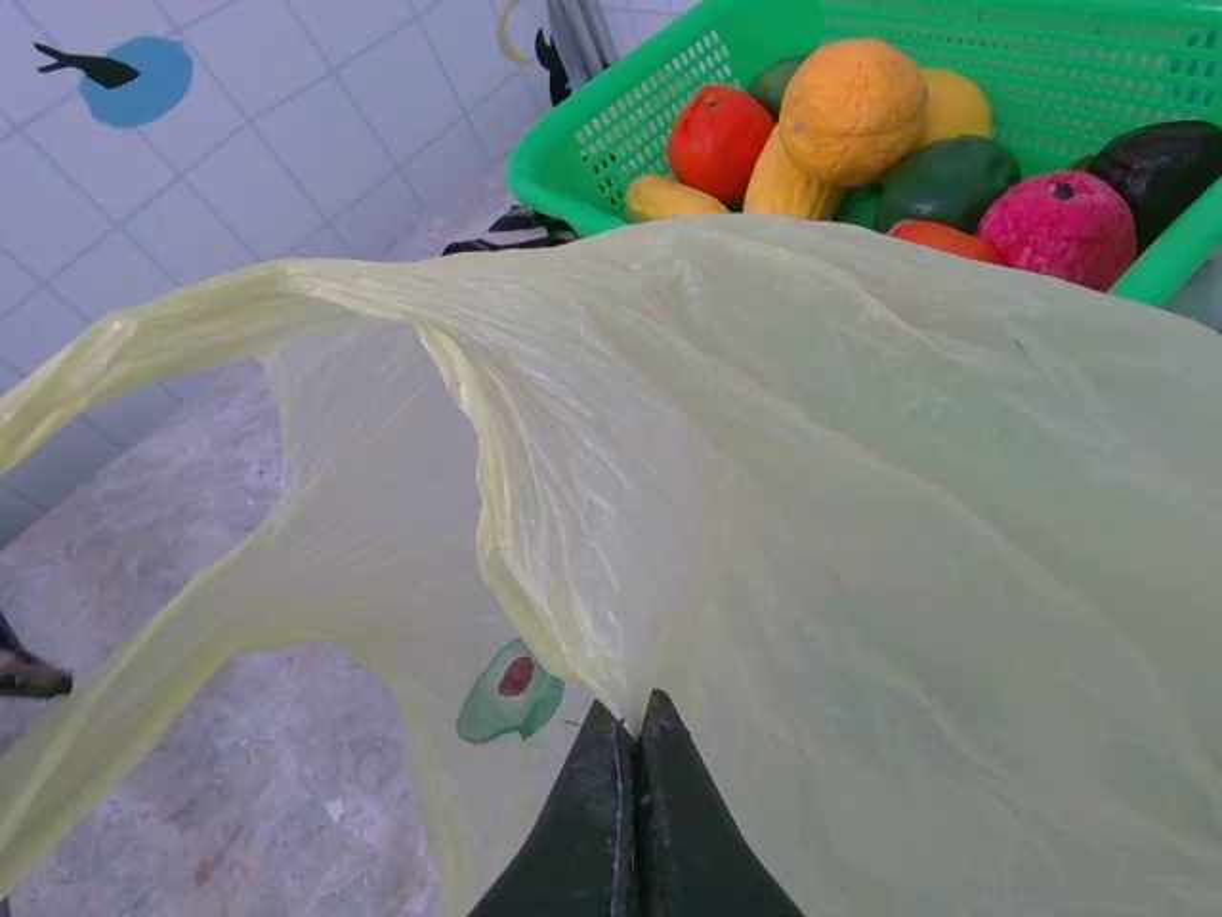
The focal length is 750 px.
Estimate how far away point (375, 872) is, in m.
0.322
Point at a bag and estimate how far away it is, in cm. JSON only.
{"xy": [863, 491], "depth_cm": 24.6}
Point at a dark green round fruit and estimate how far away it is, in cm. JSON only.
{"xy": [951, 180], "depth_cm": 36.3}
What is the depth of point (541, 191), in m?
0.430
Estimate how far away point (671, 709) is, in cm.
8.5
